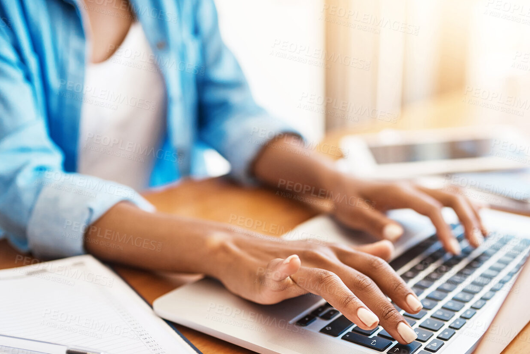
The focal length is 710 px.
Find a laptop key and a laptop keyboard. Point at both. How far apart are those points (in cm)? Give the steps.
Laptop key: at (367, 341), depth ~ 48.4 cm
Laptop keyboard: at (436, 293), depth ~ 55.2 cm
Difference in the image plane ~ 6.7 cm
Depth difference = 55.2 - 48.4 = 6.8 cm
Total distance = sqrt(difference in the image plane**2 + depth difference**2) = sqrt(6.7**2 + 6.8**2) = 9.5 cm
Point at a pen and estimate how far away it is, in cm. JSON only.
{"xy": [17, 343], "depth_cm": 47.4}
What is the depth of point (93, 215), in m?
0.64
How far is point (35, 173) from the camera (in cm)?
66.2
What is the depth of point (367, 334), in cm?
49.3
